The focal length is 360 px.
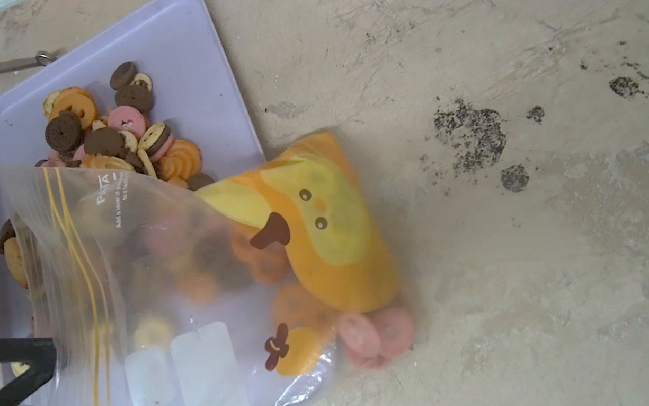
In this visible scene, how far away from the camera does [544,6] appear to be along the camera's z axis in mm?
291

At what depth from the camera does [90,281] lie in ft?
0.59

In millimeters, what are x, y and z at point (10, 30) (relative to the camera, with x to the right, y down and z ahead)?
(-368, -185, 441)

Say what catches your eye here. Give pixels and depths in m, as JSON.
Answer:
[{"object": "tray", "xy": [179, 44], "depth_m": 0.363}, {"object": "worktop", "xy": [537, 255], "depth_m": 0.235}]

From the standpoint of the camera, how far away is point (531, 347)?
218 mm

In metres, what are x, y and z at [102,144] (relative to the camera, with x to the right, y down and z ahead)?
(-0.184, -0.044, 0.303)

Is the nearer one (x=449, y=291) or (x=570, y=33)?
(x=449, y=291)

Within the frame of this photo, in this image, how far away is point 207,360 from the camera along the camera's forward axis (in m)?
0.18

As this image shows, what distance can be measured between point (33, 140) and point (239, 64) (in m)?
0.23

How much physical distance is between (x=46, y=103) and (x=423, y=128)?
365 millimetres

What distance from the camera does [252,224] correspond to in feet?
0.68

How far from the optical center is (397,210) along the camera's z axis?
0.27 metres

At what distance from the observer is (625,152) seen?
243 millimetres

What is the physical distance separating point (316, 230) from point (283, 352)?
0.07 metres

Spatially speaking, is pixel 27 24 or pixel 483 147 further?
pixel 27 24

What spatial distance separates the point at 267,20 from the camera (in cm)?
35.2

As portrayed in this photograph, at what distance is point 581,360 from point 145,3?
487mm
